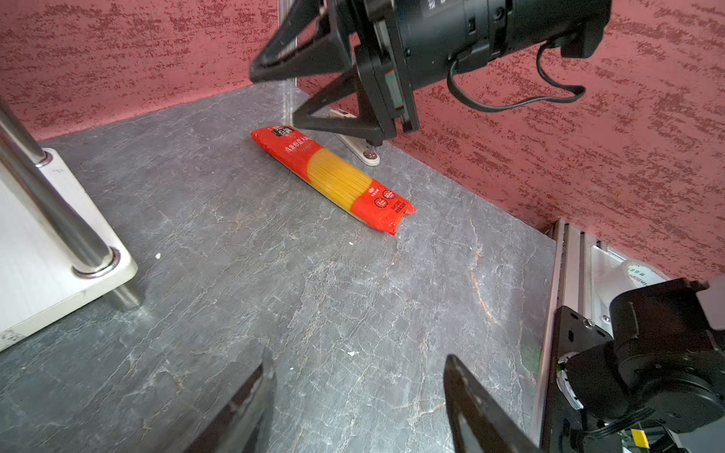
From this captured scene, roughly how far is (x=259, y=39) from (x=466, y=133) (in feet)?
1.681

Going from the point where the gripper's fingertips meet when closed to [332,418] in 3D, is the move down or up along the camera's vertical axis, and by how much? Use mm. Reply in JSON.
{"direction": "down", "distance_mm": 116}

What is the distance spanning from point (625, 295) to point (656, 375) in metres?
0.068

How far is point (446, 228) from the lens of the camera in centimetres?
42.6

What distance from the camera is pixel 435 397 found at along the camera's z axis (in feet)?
0.860

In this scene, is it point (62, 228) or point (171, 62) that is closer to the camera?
point (62, 228)

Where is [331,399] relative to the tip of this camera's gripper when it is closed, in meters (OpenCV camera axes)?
(-0.026, 0.105, 0.149)

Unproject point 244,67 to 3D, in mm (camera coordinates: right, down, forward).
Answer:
(-272, -346, 598)

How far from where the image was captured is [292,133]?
453mm

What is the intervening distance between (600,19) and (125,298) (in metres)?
0.406

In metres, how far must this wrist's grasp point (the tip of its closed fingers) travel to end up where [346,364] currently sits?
0.191

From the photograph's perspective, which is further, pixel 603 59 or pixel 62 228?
pixel 603 59

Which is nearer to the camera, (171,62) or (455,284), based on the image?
(455,284)

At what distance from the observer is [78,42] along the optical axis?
1.211ft

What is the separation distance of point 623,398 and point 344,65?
0.332 m

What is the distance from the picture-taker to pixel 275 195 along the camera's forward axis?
39.6 centimetres

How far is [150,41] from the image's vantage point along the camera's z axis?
1.423 feet

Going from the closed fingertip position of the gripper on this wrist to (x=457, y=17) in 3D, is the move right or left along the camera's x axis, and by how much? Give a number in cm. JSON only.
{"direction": "right", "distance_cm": 5.2}

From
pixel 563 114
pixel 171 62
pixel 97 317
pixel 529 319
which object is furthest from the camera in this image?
pixel 171 62

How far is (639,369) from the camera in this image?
20.4 cm

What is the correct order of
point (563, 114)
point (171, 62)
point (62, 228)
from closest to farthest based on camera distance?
1. point (62, 228)
2. point (563, 114)
3. point (171, 62)

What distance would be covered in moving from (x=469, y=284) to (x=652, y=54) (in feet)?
1.232

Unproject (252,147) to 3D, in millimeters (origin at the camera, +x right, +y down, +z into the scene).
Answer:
(-193, -130, 457)

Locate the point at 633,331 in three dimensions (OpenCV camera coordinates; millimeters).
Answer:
(231, 84, 214)

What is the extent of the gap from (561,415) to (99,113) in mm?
762

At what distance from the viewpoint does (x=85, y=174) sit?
34.7 centimetres

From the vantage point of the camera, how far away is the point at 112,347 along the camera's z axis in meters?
0.234
